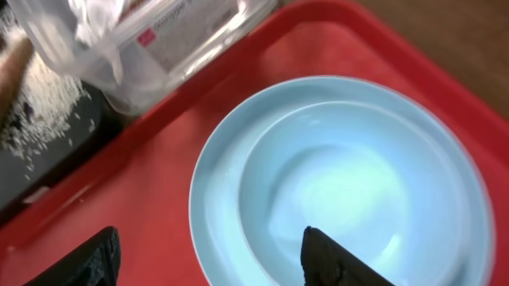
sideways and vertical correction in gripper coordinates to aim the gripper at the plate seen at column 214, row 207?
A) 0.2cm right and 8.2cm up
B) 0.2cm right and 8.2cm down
B) 0.2cm right and 8.2cm down
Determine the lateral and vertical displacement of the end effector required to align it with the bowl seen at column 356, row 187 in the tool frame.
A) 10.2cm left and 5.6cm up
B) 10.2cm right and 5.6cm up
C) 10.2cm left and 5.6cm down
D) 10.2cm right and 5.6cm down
D) 10.2cm right and 5.6cm down
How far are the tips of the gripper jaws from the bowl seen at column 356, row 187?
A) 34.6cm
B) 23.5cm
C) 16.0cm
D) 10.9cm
C) 16.0cm
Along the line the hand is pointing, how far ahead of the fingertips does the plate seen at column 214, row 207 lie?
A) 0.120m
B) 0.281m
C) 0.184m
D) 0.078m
A) 0.120m
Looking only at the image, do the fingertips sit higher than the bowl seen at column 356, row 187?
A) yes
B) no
B) no
